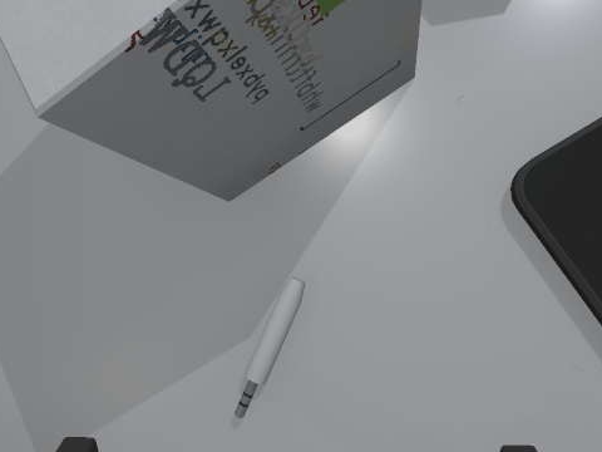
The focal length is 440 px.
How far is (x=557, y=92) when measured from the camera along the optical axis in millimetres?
145

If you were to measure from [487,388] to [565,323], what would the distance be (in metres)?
0.031

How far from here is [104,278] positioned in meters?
0.172

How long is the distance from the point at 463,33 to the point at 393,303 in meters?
0.095

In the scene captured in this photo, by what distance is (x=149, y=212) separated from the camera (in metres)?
0.171

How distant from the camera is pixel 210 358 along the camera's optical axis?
15.9 centimetres

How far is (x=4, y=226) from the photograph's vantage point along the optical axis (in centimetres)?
18.5

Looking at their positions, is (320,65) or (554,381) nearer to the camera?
(320,65)

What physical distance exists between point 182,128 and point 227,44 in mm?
25

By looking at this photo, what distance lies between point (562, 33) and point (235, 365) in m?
0.156

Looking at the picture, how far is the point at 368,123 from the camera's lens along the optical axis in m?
0.157

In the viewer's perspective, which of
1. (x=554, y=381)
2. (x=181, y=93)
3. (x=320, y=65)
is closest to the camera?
(x=181, y=93)

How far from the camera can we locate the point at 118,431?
0.164m

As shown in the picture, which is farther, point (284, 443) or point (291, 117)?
point (284, 443)

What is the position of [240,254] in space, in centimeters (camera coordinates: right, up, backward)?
(-2.2, -1.0, -16.1)

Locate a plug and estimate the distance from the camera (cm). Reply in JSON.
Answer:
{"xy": [271, 340], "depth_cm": 14.7}

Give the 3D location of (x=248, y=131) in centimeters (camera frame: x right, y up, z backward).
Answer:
(-1.5, 2.6, -12.2)

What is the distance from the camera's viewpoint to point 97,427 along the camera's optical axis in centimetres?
16.5
